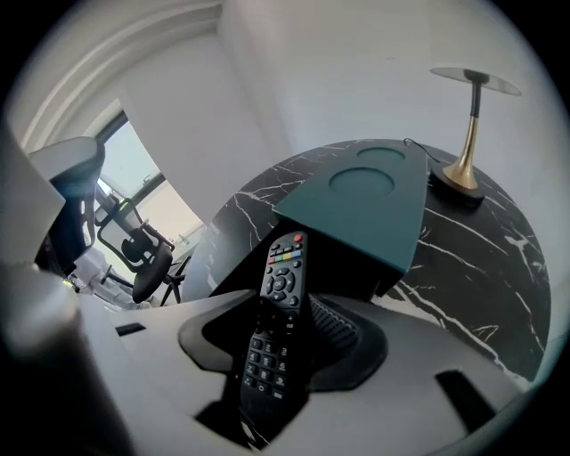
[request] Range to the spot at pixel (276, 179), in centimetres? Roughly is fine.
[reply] Its depth is about 39 cm.
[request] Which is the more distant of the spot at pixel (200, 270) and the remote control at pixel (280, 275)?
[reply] The spot at pixel (200, 270) is deeper.
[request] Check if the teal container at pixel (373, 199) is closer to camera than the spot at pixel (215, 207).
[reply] yes
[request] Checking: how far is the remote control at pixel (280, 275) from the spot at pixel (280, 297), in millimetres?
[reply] I'd say 17 mm.
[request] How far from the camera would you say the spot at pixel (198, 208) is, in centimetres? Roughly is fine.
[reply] Roughly 131 cm from the viewpoint.
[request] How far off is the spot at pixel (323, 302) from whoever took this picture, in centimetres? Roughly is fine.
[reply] 8 cm from the camera.
